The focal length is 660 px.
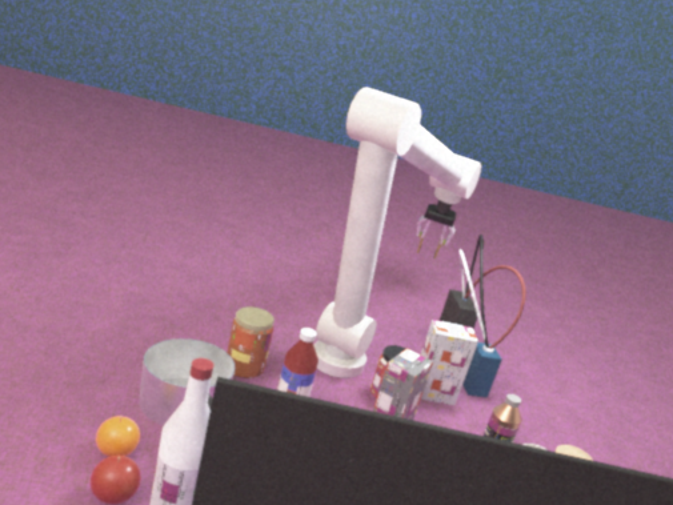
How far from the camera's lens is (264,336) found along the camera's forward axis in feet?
4.58

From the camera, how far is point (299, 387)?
1.29 m

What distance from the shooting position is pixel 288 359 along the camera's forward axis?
4.215 feet

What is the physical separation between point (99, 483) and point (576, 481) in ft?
2.33

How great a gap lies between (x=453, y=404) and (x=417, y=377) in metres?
0.26

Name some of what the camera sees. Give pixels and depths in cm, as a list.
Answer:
- bottle [505,420]: 133.2 cm
- jar [251,341]: 139.1 cm
- box [448,360]: 147.8 cm

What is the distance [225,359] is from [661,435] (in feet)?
3.64

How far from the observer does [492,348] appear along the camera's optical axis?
1.57m

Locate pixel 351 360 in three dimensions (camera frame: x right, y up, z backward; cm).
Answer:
(3.5, -25.3, -153.6)

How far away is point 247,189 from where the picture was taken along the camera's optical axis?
8.741 feet

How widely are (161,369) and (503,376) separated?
87.8 cm

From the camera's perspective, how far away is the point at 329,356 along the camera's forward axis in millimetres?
1531

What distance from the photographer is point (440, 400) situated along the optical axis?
1517mm

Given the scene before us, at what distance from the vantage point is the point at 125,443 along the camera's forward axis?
1.10 metres

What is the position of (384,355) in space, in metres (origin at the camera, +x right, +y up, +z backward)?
(0.106, -0.227, -1.446)
